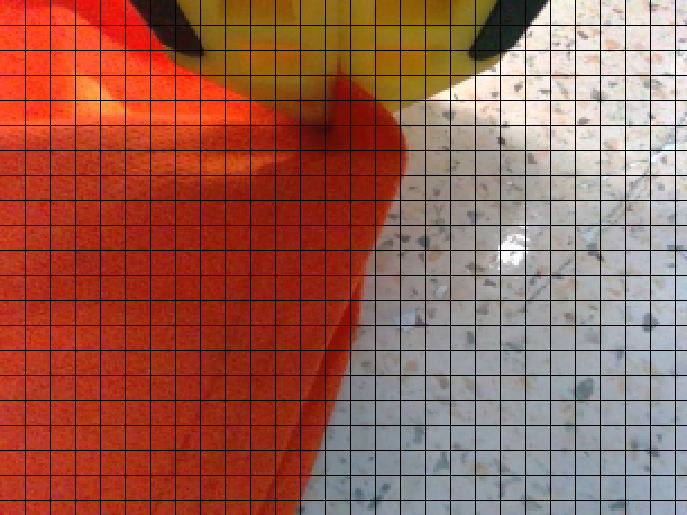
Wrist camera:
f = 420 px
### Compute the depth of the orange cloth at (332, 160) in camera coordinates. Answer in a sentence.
Its depth is about 79 mm.

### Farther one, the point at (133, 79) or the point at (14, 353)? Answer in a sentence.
The point at (133, 79) is further.

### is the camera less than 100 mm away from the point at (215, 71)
yes

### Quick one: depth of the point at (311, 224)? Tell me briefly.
Depth: 76 mm.

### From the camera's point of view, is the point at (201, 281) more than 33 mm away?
yes

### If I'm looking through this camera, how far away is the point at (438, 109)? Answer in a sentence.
Its depth is about 94 mm.

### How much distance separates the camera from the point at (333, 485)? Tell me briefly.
64 mm.

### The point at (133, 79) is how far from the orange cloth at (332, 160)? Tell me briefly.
53 mm

